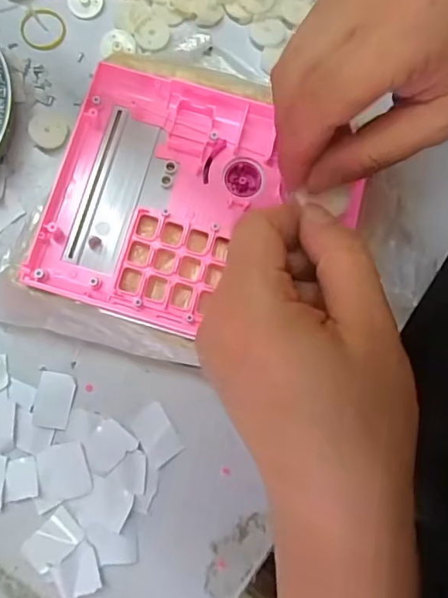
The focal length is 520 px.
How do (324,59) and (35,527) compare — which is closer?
(324,59)

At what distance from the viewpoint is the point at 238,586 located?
1.017ft

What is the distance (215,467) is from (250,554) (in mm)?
47

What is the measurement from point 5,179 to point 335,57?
0.700 feet

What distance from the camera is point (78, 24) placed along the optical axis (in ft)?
1.012

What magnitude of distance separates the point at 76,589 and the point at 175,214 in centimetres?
20.4

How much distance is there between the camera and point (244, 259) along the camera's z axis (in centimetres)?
19.6

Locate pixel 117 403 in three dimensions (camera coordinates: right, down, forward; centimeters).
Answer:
(-6.2, 5.7, 30.6)

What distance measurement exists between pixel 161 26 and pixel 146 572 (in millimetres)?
322

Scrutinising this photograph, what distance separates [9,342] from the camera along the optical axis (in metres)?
0.297

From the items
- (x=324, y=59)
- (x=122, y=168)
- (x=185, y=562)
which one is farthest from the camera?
(x=185, y=562)

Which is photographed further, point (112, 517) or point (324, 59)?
point (112, 517)

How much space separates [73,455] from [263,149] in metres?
0.200

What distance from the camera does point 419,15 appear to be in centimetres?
16.1

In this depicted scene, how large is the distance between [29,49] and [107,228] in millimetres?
139

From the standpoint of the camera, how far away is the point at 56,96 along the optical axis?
30.5cm

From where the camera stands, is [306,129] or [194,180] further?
[194,180]

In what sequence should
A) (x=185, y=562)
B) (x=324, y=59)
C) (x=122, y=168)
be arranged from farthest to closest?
(x=185, y=562)
(x=122, y=168)
(x=324, y=59)

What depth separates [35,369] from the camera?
0.979ft

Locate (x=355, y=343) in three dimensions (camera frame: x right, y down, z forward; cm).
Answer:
(4.5, 1.4, 19.0)

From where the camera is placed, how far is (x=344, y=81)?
17.6 cm

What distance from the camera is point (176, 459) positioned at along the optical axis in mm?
310

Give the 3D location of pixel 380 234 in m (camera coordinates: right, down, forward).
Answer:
(0.084, -0.038, 0.290)
